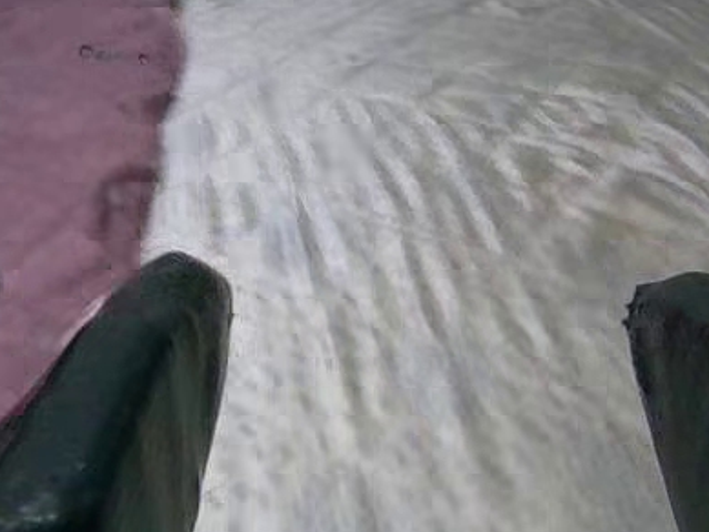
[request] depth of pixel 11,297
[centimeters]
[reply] Approx. 46.1 cm.
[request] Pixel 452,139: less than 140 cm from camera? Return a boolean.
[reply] True
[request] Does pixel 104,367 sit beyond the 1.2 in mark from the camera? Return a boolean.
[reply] True
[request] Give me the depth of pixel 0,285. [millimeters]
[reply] Approx. 472 mm.
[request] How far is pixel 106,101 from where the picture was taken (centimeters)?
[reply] Approx. 69.5 cm.
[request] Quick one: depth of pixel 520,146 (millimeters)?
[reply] Approx. 664 mm.
